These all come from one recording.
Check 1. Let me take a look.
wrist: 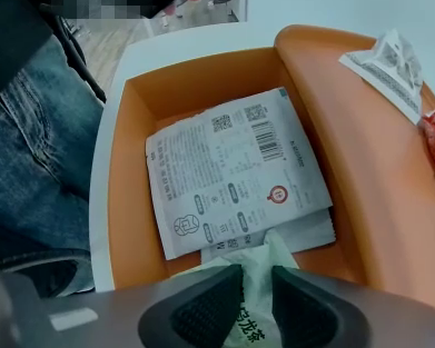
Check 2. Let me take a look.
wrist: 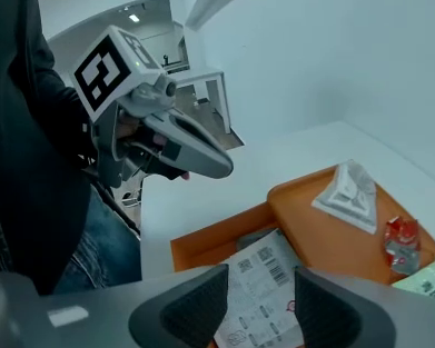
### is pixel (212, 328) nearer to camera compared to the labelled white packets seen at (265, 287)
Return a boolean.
true

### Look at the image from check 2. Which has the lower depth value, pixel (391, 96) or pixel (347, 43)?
pixel (391, 96)

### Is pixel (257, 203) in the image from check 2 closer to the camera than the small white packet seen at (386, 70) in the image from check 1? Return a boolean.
false

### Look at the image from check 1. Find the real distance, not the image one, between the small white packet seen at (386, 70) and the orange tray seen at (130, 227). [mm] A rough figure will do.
200 millimeters

